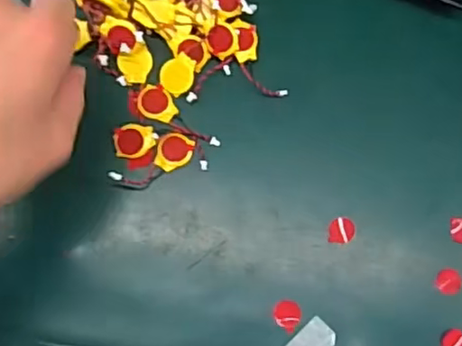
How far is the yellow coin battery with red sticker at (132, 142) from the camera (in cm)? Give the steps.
Edges: (113, 142), (156, 142)
True size ≈ 2.5 cm
Apparent size = 156 − 113 = 43 px
Focal length ≈ 590 px
Distance from the camera = focal length × true size ÷ apparent size = 590 × 2.5 ÷ 43 = 34.3 cm
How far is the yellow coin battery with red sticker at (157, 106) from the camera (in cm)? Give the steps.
Edges: (135, 107), (177, 108)
True size ≈ 2.5 cm
Apparent size = √((177 − 135)² + (108 − 107)²) = 42 px
Distance from the camera = focal length × true size ÷ apparent size = 590 × 2.5 ÷ 42 = 35.1 cm
